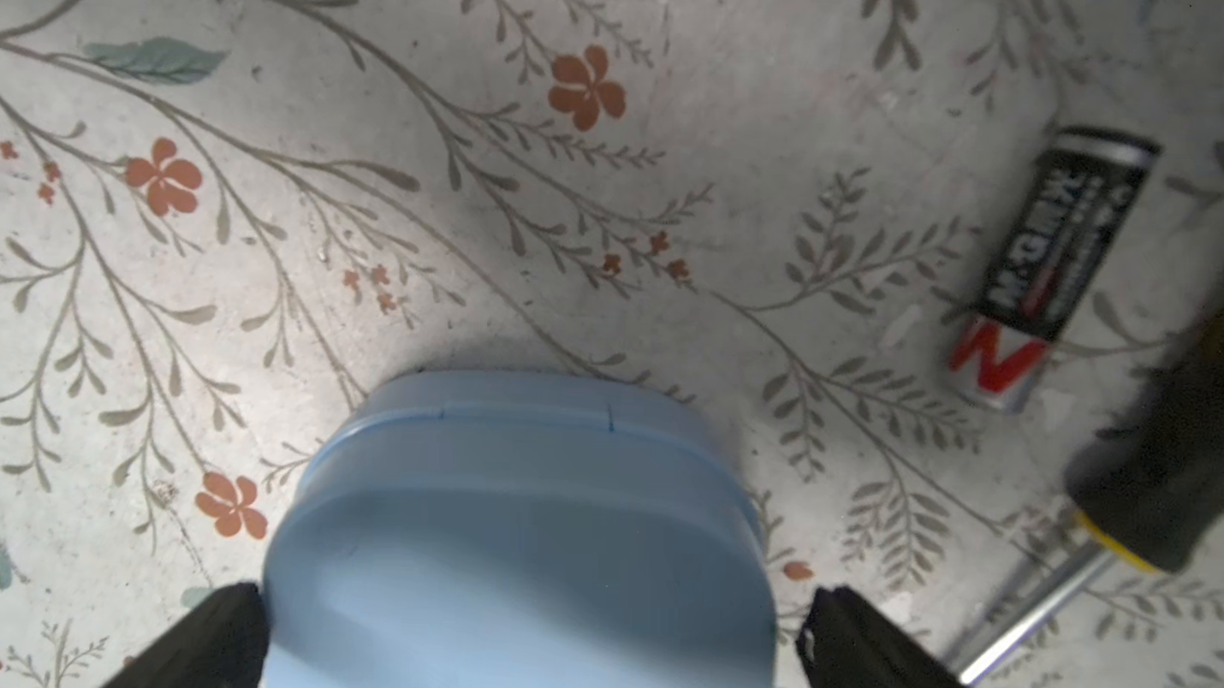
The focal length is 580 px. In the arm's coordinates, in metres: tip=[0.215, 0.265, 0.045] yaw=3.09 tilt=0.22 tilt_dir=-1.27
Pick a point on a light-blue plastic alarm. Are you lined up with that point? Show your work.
Light-blue plastic alarm: pixel (517, 570)
Going straight down, the gripper lands at: (543, 617)
Gap right in the picture ≈ -0.004 m
Gap up in the picture ≈ 0.011 m
Picture right, in the arm's axes = (cos(yaw), sin(yaw)) = (cos(3.09), sin(3.09)) = (-0.999, 0.052)
Picture up, in the arm's axes = (-sin(yaw), cos(yaw)) = (-0.052, -0.999)
Move = gap right · picture right + gap up · picture up = -0.004 · (-0.999, 0.052) + 0.011 · (-0.052, -0.999) = (0.003, -0.011) m
Target = tip + move = (0.215, 0.265) + (0.003, -0.011) = (0.218, 0.254) m
Distance to move = √(0.003² + (-0.011)²) = 0.011 m
Lined up (within 0.02 m)? 0.011 < 0.02, so yes
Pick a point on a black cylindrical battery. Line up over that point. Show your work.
Black cylindrical battery: pixel (1060, 257)
Going straight down, the gripper lands at: (543, 617)
Gap right in the picture ≈ 0.086 m
Gap up in the picture ≈ 0.055 m
Picture right, in the arm's axes = (cos(yaw), sin(yaw)) = (cos(3.09), sin(3.09)) = (-0.999, 0.052)
Picture up, in the arm's axes = (-sin(yaw), cos(yaw)) = (-0.052, -0.999)
Move = gap right · picture right + gap up · picture up = 0.086 · (-0.999, 0.052) + 0.055 · (-0.052, -0.999) = (-0.089, -0.050) m
Target = tip + move = (0.215, 0.265) + (-0.089, -0.050) = (0.126, 0.215) m
Distance to move = √((-0.089)² + (-0.050)²) = 0.102 m
Lined up to begin with (within 0.02 m)? 0.102 ≥ 0.02, so no
